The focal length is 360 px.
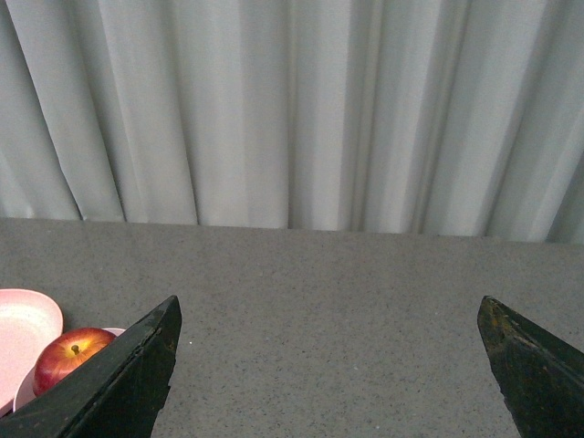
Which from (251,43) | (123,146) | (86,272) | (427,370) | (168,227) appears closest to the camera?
(427,370)

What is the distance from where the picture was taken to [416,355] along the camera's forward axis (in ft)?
1.43

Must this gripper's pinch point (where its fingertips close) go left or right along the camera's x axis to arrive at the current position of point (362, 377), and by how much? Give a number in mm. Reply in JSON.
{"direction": "right", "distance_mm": 72}

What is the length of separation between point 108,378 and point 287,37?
567 mm

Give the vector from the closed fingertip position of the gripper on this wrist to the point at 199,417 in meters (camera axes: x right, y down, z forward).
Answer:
(-0.103, 0.176, 0.269)

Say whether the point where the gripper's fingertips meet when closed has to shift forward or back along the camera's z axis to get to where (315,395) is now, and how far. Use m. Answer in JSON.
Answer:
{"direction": "forward", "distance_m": 0.290}

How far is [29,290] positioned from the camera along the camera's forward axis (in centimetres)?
49.1

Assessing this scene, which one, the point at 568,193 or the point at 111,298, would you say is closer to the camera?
the point at 111,298

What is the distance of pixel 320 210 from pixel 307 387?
348mm

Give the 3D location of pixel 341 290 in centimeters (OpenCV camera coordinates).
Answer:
(7.2, 9.9, 53.4)

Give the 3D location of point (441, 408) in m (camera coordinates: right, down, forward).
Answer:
(0.156, 0.194, 0.378)

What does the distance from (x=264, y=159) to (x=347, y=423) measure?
1.354 feet

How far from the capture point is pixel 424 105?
0.57 metres

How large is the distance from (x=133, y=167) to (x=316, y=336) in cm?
42.1

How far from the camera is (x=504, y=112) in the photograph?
0.56 metres

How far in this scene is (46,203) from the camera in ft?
2.25

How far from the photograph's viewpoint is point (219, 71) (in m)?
0.54

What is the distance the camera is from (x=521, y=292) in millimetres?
535

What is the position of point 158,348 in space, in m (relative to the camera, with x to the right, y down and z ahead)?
(-0.031, 0.029, 0.084)

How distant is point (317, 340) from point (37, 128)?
1.858 feet

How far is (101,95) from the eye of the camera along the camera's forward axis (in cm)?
58.5

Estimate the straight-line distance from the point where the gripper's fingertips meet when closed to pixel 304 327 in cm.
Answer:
38.9

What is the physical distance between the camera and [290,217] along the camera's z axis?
28.06 inches

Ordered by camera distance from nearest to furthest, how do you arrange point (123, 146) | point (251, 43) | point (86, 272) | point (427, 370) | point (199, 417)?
1. point (199, 417)
2. point (427, 370)
3. point (251, 43)
4. point (86, 272)
5. point (123, 146)

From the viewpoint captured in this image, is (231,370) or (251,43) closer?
(231,370)

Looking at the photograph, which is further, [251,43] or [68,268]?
[68,268]
